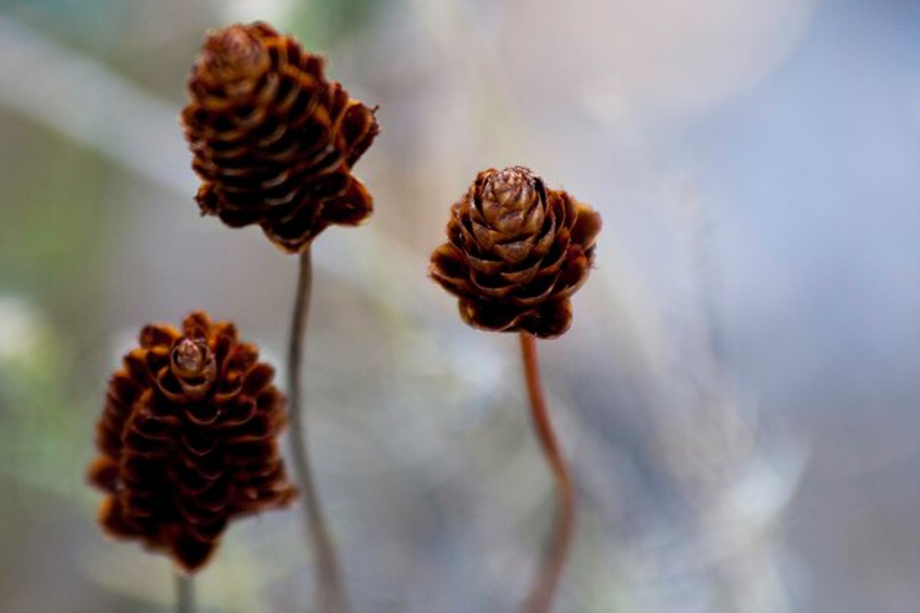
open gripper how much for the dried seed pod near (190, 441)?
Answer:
That'd be about 1.1 cm.
